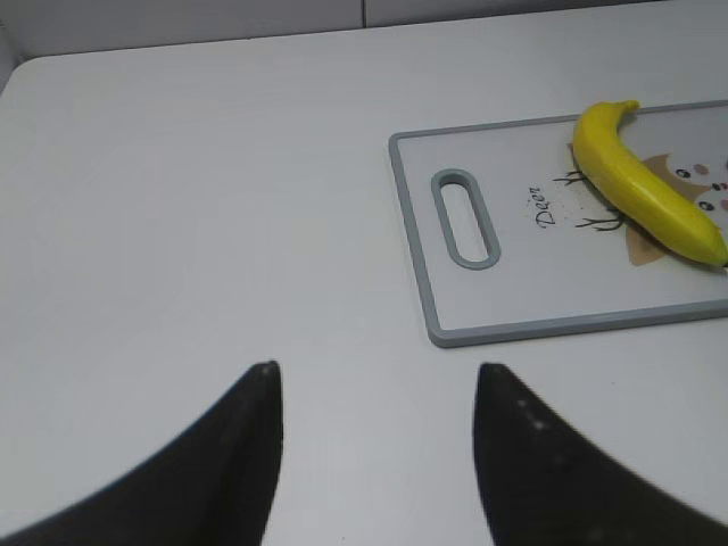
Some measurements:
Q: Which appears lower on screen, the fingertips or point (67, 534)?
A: point (67, 534)
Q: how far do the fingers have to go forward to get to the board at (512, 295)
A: 10.3 inches
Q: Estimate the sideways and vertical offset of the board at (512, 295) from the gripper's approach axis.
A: right 3.9 inches, then down 3.7 inches
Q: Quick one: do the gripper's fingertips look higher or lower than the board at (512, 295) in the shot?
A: lower
